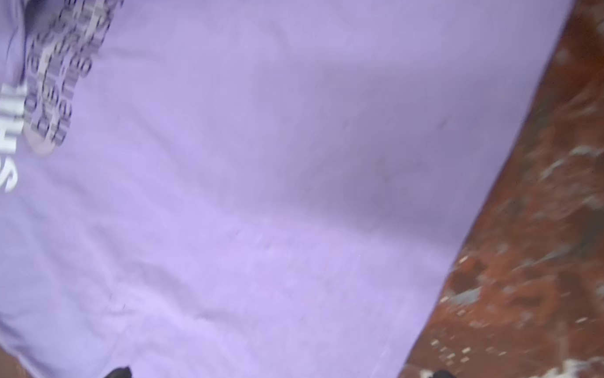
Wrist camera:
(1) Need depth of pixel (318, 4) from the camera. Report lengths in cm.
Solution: 21.9cm
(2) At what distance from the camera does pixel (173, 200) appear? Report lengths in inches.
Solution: 8.6in
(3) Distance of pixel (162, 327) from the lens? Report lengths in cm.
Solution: 21.1cm
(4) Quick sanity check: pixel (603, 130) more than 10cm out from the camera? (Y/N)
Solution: Y
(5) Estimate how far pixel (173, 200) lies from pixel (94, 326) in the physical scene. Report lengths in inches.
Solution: 4.7in
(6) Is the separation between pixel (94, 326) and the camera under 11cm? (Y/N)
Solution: N
